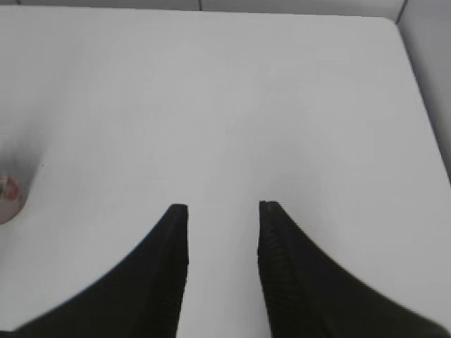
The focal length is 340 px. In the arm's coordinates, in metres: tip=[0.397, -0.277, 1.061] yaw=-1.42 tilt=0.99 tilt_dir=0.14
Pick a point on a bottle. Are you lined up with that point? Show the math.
Bottle: at (8, 199)
Where the gripper would land if lowered straight down: (216, 327)
Gap right in the picture ≈ -0.257 m
Gap up in the picture ≈ 0.146 m
Picture right, in the arm's axes = (cos(yaw), sin(yaw)) = (cos(-1.42), sin(-1.42)) = (0.150, -0.989)
Picture up, in the arm's axes = (-sin(yaw), cos(yaw)) = (0.989, 0.150)
Move = gap right · picture right + gap up · picture up = -0.257 · (0.150, -0.989) + 0.146 · (0.989, 0.150) = (0.106, 0.276) m
Target = tip + move = (0.397, -0.277) + (0.106, 0.276) = (0.503, -0.001) m
Length of the move = √(0.106² + 0.276²) = 0.296 m
Lined up (within 0.02 m)? 0.296 ≥ 0.02, so no
